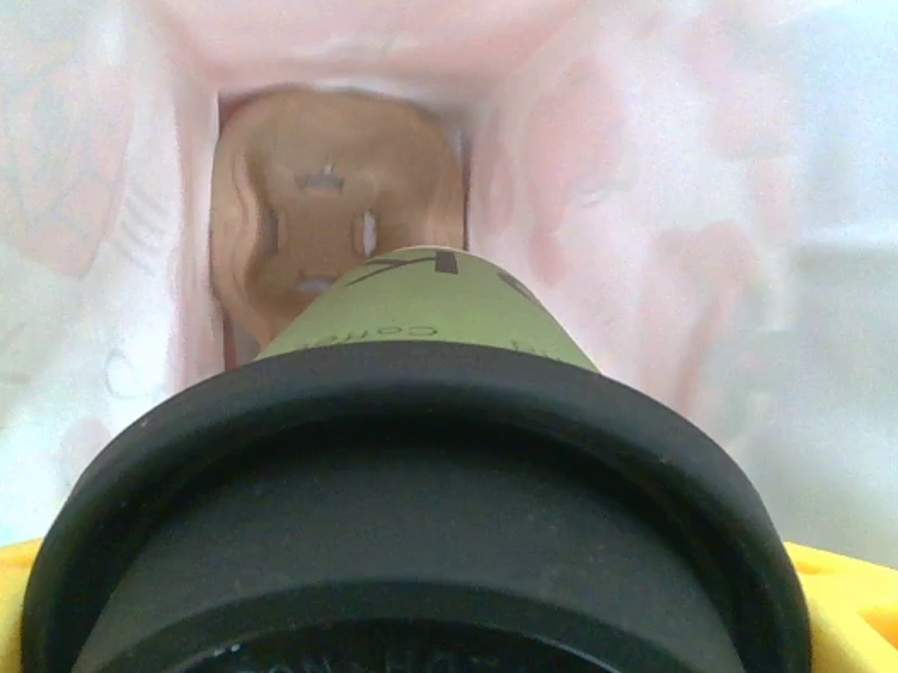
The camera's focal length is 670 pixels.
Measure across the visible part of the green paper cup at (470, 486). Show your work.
True span ≈ 6.6 cm
Edge pixels: (77, 486), (750, 486)
Span in the image = 750 − 77 = 673 px
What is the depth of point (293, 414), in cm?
6.2
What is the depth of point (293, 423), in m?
0.062
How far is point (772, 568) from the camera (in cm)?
6.5
